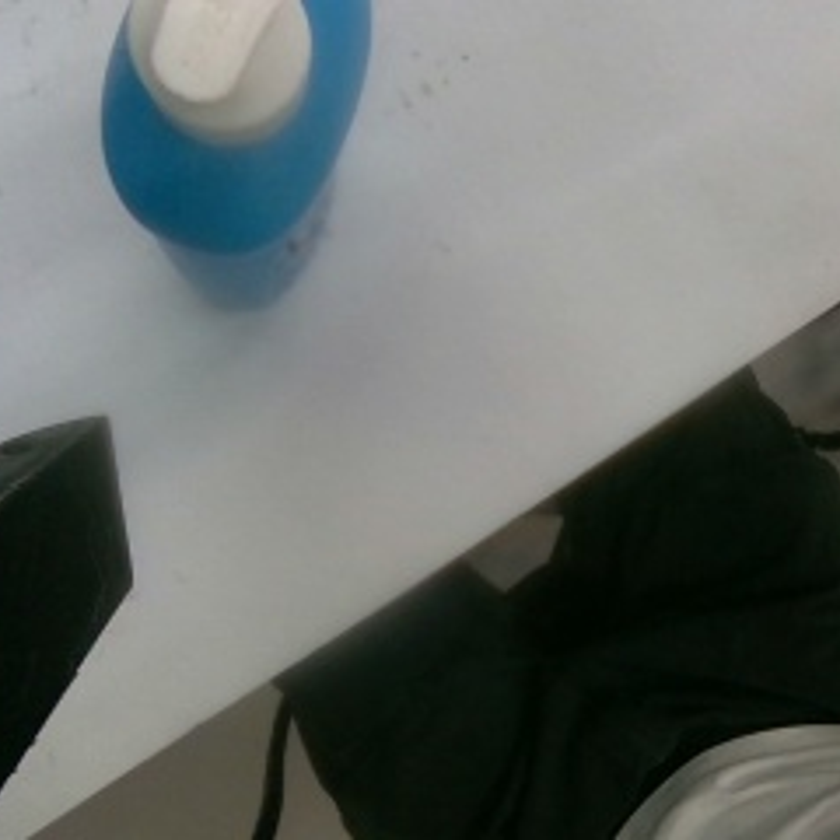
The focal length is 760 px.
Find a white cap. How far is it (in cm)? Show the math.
Location: (222, 50)
Opposite edges: (141, 71), (306, 71)
Span in the image = 306 - 141 = 165 px
Actual span: about 2.9 cm
Distance = focal length * actual span / span in the image = 760 * 2.9 / 165 = 13.4 cm
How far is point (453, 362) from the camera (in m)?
0.343
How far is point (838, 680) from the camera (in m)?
0.456
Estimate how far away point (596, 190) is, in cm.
34.7
